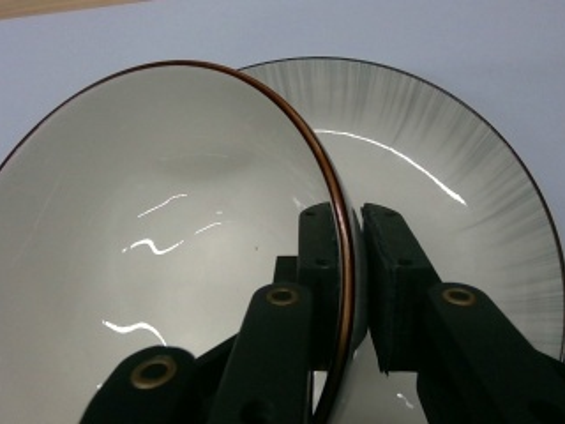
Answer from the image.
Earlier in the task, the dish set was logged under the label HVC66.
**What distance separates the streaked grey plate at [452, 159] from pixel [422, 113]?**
22 millimetres

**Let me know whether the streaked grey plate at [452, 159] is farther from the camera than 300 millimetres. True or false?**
False

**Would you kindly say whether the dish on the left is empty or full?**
The dish on the left looks empty.

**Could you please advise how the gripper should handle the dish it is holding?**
Please keep a steady, gentle grip on the rim and move slowly, so that the dish doesn't slip or chip.

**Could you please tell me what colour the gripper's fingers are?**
The gripper's fingers are black.

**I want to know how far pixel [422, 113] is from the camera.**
150 millimetres

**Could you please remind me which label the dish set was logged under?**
The dish set was logged under the label HVC66.

